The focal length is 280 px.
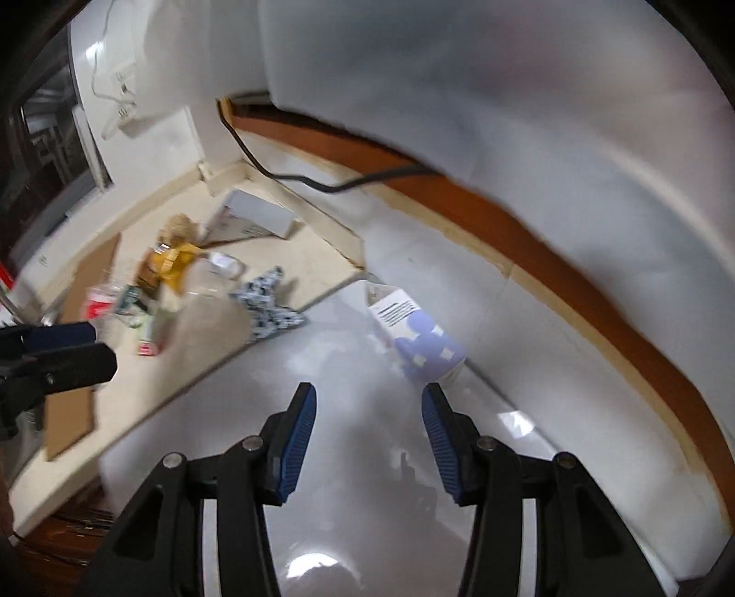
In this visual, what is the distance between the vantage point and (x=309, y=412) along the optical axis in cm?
10.3

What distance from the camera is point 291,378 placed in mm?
229

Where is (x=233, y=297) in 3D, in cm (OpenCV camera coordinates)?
(-13.4, -1.7, 25.4)

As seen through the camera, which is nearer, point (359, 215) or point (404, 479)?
point (404, 479)

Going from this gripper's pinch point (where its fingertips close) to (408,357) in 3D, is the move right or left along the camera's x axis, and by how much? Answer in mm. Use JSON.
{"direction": "right", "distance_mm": 27}

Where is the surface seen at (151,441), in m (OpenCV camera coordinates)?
(-0.211, 0.123, 0.189)

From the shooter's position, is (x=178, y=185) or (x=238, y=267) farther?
(x=178, y=185)

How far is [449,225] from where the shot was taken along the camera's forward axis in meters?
0.16

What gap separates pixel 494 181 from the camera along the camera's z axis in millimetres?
66

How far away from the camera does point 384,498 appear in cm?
16.8

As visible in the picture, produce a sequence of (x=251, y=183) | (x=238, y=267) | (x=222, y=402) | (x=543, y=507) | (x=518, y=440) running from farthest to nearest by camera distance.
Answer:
(x=251, y=183), (x=238, y=267), (x=222, y=402), (x=518, y=440), (x=543, y=507)

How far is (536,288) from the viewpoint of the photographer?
13.0cm

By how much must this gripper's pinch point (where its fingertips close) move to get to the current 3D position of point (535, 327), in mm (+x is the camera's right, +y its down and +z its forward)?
(97, -29, 15)

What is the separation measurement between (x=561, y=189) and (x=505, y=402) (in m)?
0.19

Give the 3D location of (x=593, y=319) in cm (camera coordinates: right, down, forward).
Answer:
(11.0, 0.2, 10.5)

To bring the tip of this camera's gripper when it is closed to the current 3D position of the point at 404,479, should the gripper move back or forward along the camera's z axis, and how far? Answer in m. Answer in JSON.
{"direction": "forward", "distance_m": 0.047}

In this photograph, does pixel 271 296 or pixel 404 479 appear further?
pixel 271 296

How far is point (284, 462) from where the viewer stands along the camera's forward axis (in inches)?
2.78

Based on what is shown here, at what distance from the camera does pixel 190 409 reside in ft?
0.69

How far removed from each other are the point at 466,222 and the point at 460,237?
0.51 inches

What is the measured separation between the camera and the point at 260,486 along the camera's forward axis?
61mm

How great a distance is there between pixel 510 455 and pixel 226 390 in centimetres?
23.4

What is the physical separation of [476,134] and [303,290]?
0.24 metres

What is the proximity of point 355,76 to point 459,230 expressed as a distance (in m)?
0.11

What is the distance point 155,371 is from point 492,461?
0.32 m

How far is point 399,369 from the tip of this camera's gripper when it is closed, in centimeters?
10.4

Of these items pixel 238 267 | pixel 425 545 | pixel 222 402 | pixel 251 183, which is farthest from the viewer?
pixel 251 183
